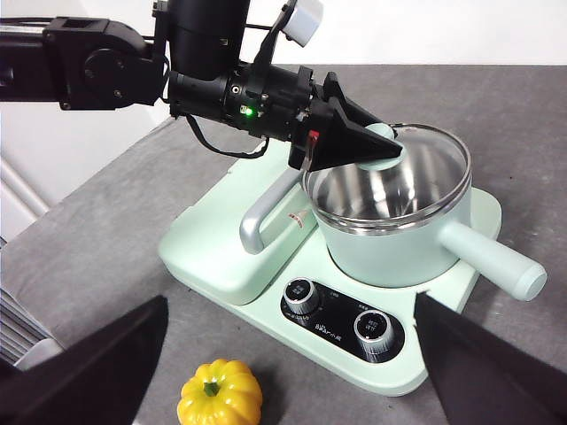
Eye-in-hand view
Q: If you read the image row by row starting at the bottom edge, which of the yellow pumpkin or the lid comes up first?
A: the yellow pumpkin
Q: Trading the positions of the yellow pumpkin and the black control strip, which of them, the yellow pumpkin or the black control strip, moves to the right?
A: the yellow pumpkin
Q: If the picture were flipped upside down, would the black control strip be below the yellow pumpkin?
A: yes
Q: Numbering the items starting from the image's right edge, which gets number 1, the yellow pumpkin or the lid?
A: the lid
Q: If the steel pot at pixel (x=381, y=243) were shoved to the left across the picture, would it head toward the middle or the edge?
A: the middle
